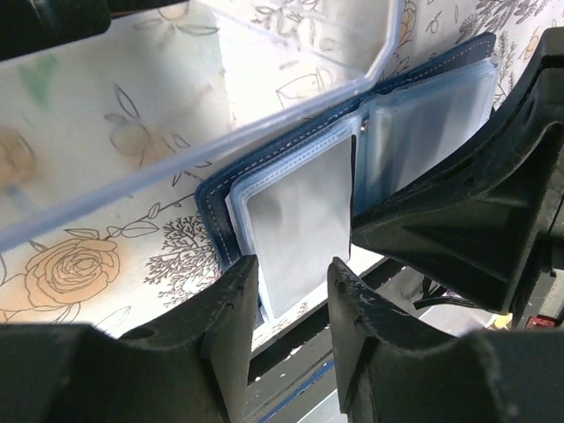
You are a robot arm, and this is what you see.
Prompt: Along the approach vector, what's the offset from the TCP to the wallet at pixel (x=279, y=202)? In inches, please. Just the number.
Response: 0.7

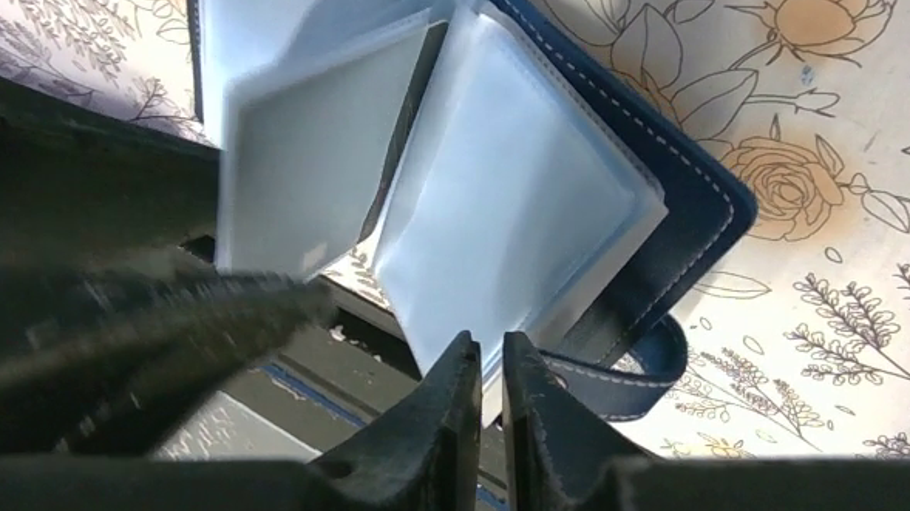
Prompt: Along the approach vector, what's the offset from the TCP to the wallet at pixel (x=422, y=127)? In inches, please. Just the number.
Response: 2.1

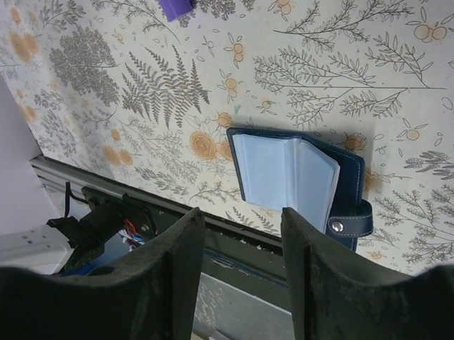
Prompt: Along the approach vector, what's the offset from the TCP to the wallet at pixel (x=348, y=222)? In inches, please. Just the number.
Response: 2.1

